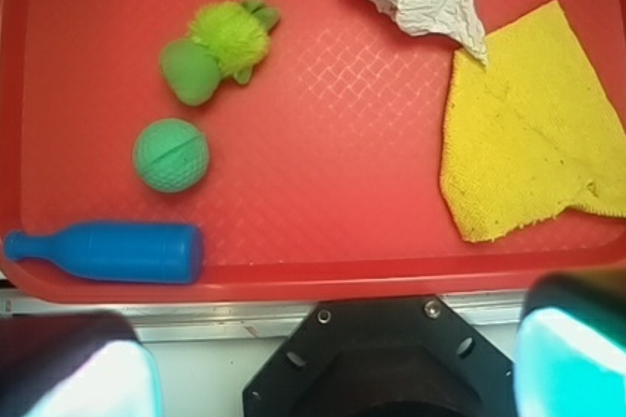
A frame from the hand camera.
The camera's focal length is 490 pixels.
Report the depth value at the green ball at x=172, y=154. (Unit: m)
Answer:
0.248 meters.
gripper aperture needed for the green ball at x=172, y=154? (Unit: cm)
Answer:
3.8 centimeters.
